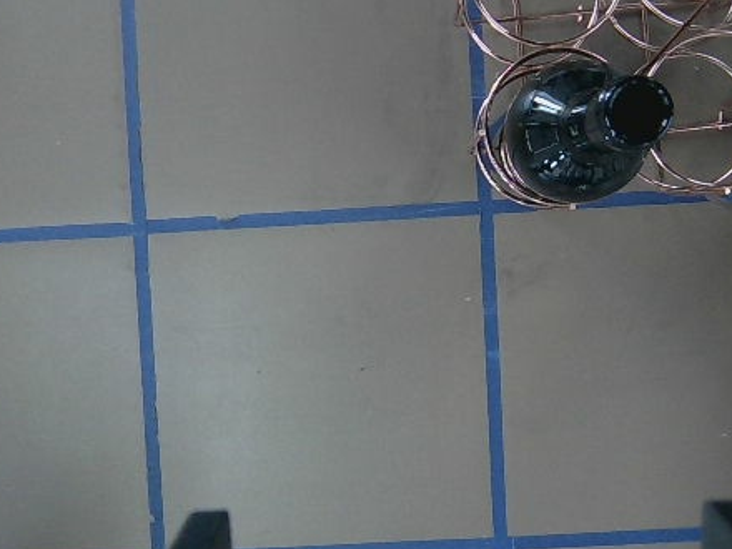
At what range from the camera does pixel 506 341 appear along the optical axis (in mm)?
542

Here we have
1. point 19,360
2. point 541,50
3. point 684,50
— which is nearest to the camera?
point 541,50

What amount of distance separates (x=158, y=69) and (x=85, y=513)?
0.323 m

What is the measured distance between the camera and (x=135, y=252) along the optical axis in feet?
1.826

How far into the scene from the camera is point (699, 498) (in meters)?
0.541

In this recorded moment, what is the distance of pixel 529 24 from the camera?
0.523 m

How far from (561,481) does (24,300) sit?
404 millimetres

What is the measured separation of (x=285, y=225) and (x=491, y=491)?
0.786ft

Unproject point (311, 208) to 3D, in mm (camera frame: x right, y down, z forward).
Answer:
(-38, -47, 545)

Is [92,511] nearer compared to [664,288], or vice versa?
[664,288]

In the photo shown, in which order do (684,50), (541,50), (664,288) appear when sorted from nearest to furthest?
(541,50) < (684,50) < (664,288)

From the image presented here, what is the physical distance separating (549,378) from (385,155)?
19.6 centimetres

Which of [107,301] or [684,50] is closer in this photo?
[684,50]

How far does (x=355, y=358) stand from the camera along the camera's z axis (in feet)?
1.810

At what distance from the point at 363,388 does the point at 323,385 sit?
29mm

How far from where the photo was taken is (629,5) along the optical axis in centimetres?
51.7

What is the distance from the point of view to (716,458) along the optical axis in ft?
1.764

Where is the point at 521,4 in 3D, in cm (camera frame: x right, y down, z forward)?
(10.8, -18.9, 52.2)

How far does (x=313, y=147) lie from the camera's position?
1.776 feet

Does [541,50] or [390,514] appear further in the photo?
[390,514]

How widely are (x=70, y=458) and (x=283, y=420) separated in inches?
6.16

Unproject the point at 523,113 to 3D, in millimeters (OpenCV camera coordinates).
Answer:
(77, -79, 370)

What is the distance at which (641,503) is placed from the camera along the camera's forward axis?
545 mm
